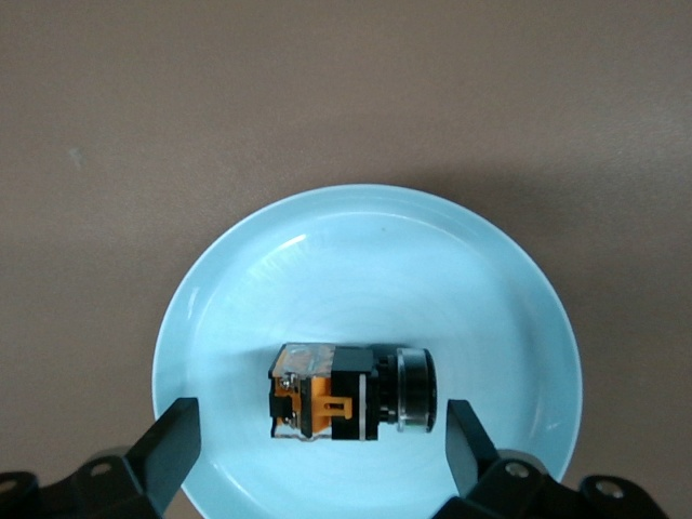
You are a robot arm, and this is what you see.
Q1. distance between the pale blue plate at (249, 281) and the surface at (304, 344), in mm?
A1. ~38 mm

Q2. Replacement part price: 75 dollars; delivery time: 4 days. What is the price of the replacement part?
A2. 75 dollars

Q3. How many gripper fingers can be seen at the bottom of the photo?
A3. There are two gripper fingers.

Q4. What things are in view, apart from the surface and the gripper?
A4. A light blue plate and a black and orange switch-like part

Q5. please estimate depth for the surface at (508, 415)
[mm]
A5. ~191 mm

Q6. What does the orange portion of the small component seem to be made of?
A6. Plastic

